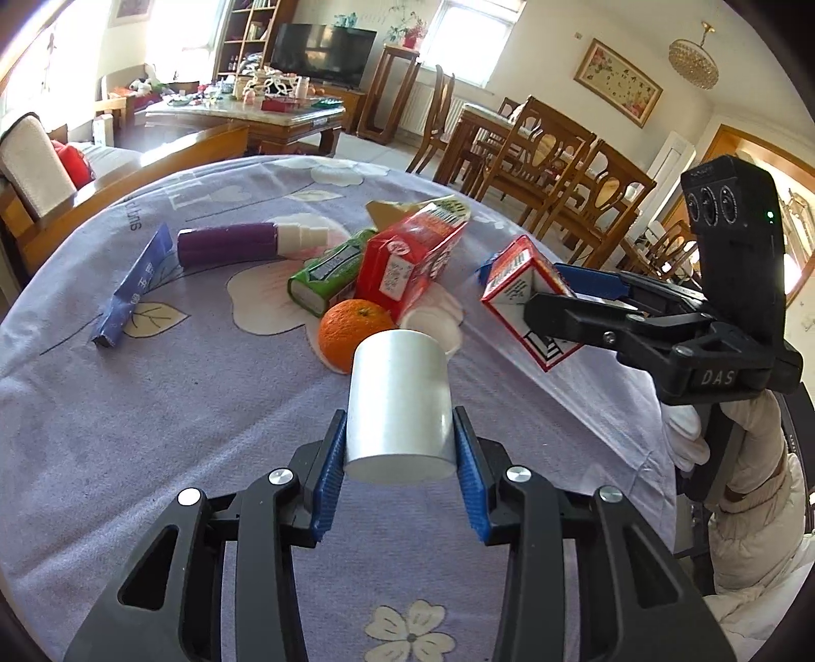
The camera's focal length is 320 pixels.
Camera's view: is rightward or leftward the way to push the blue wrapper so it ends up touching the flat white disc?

rightward

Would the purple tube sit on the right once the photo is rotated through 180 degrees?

yes

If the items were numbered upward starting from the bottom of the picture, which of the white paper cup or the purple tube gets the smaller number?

the white paper cup

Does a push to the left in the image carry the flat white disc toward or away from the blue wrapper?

toward

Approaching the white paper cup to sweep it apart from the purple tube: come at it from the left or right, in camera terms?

left

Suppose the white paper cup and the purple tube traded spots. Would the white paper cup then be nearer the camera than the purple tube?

no

